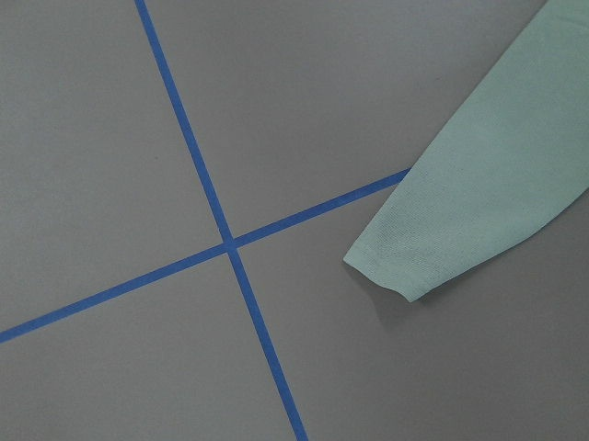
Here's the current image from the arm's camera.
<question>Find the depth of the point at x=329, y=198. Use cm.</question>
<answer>42.3 cm</answer>
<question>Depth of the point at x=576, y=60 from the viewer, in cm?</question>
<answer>42.9 cm</answer>
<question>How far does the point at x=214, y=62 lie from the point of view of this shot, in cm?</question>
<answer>45.1 cm</answer>
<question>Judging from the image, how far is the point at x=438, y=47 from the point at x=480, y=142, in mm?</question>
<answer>110 mm</answer>
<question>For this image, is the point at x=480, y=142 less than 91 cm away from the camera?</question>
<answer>yes</answer>
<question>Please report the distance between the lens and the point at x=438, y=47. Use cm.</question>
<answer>44.0 cm</answer>
